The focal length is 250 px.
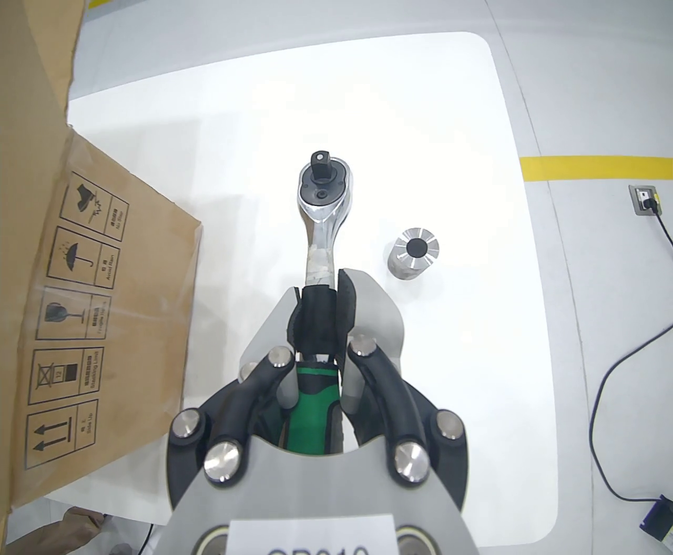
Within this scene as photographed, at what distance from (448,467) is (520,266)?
0.864 ft

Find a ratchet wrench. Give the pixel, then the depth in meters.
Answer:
(321, 193), 0.139 meters

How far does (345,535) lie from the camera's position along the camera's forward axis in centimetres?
4.6

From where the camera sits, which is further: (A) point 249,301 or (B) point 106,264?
(A) point 249,301

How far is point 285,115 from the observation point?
1.008ft

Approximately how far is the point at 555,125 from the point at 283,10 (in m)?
1.330

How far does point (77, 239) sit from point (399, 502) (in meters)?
0.226

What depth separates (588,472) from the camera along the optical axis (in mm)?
721

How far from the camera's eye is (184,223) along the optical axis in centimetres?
27.2

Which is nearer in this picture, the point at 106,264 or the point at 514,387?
the point at 106,264

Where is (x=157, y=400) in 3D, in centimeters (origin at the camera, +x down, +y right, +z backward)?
(11.4, -16.4, -24.1)

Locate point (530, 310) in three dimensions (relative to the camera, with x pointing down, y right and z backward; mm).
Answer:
(29, 202, -246)

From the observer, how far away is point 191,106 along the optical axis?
1.071ft

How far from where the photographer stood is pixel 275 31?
110.4 centimetres

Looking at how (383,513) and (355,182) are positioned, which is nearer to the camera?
(383,513)

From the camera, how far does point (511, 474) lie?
0.733 feet

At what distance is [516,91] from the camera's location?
930 mm

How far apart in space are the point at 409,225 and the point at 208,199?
9.39 inches

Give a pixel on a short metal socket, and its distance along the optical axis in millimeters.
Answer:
[413,255], 222 millimeters
